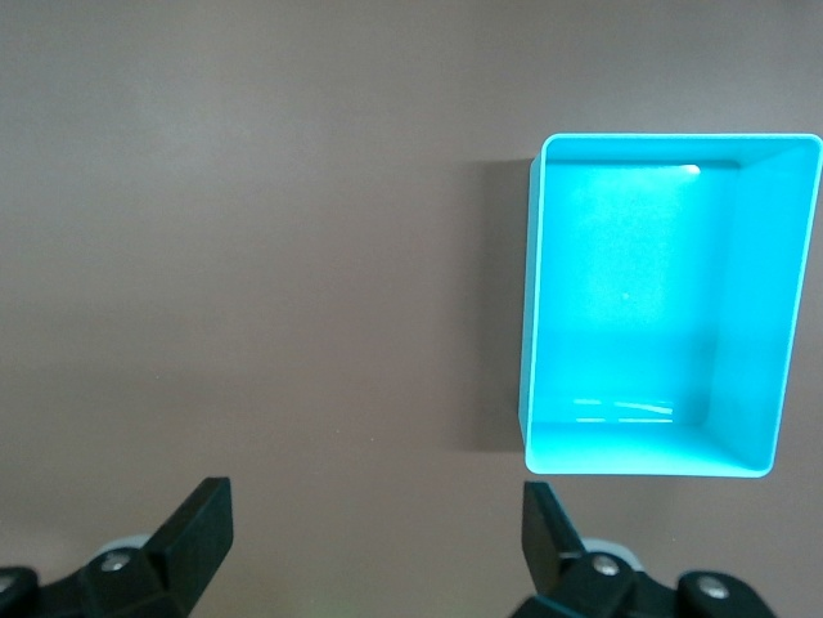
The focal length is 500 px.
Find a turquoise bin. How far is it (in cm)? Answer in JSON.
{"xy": [666, 250], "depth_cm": 54.1}
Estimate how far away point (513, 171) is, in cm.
53.1
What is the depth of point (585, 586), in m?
0.098
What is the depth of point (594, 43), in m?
0.504
